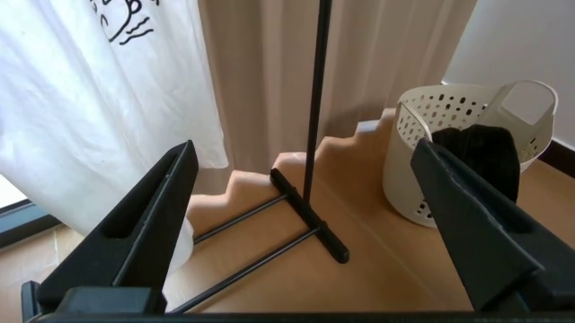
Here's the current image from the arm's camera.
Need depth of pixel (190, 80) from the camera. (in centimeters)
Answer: around 51.6 centimeters
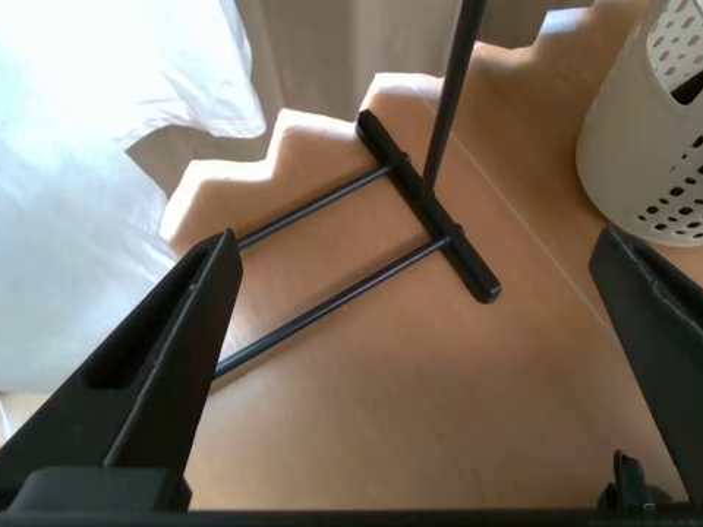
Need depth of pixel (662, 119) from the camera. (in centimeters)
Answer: around 57.3 centimeters
